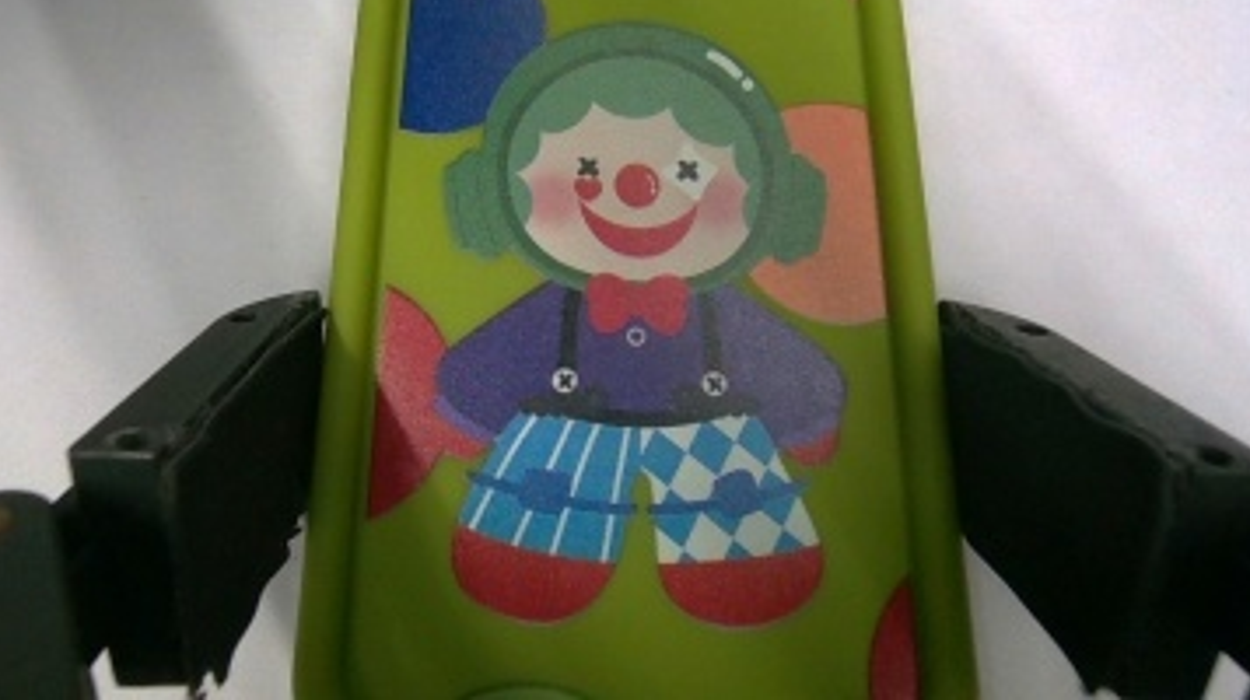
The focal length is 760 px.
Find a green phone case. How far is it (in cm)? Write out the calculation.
Pixel: (628, 281)
Opposite edges: (334, 280), (929, 280)
Span in the image = 929 - 334 = 595 px
True span: about 6.6 cm
Distance from the camera = focal length * true span / span in the image = 760 * 6.6 / 595 = 8.4 cm
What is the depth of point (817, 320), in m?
0.08
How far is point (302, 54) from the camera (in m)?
0.11
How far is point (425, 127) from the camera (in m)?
0.09
